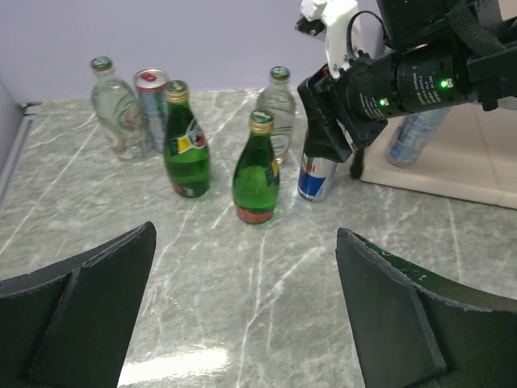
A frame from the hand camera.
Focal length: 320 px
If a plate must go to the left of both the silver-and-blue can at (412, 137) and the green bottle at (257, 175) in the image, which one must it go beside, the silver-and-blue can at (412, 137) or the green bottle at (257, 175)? The green bottle.
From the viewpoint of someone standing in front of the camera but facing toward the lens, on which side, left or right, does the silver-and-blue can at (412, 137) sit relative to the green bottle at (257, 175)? Left.
